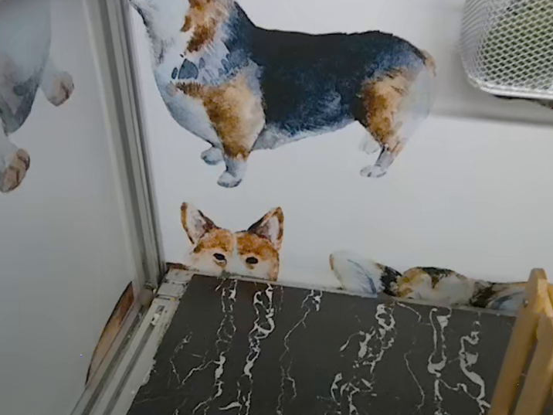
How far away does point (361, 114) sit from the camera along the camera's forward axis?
1.961ft

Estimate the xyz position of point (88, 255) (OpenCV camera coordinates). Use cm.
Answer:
(-21.1, 5.0, 61.6)

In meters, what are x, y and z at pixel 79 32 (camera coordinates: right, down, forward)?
(-0.198, -0.169, 0.547)

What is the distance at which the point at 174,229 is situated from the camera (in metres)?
0.73

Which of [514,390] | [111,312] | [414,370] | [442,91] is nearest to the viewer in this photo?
[514,390]

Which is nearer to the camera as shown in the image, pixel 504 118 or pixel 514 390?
pixel 514 390

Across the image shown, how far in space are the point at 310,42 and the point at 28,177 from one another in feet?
1.01

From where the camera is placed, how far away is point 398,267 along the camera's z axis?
0.70 m

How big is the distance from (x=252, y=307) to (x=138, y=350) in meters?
0.14

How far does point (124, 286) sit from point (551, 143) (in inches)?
22.04

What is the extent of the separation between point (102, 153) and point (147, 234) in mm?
141

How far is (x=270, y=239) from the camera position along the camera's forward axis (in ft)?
2.35

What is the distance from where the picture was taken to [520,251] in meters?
0.65

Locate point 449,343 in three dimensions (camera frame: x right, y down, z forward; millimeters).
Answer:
(216, 157, 632)

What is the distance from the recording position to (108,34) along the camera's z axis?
57.5cm

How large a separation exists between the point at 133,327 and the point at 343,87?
39.8cm

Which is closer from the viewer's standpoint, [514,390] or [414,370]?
[514,390]

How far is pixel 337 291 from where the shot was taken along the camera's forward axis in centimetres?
73.5

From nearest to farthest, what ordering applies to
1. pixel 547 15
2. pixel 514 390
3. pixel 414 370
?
pixel 514 390
pixel 547 15
pixel 414 370

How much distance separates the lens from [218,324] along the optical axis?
0.67m

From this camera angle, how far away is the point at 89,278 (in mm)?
627

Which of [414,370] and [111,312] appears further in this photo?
[111,312]

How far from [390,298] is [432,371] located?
0.14 metres
